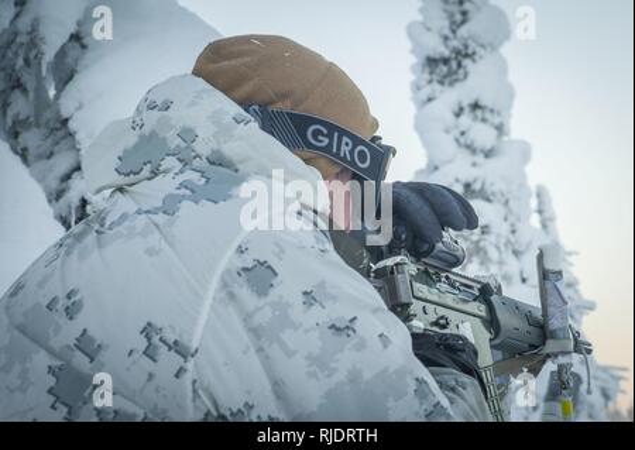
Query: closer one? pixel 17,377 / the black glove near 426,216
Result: pixel 17,377
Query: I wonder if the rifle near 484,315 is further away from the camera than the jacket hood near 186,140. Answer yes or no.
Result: yes
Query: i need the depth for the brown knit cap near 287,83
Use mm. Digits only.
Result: 1186
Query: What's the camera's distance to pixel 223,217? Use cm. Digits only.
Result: 102.4
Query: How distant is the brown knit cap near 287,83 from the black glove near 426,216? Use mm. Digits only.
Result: 271
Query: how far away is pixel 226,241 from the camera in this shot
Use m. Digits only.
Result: 1.006
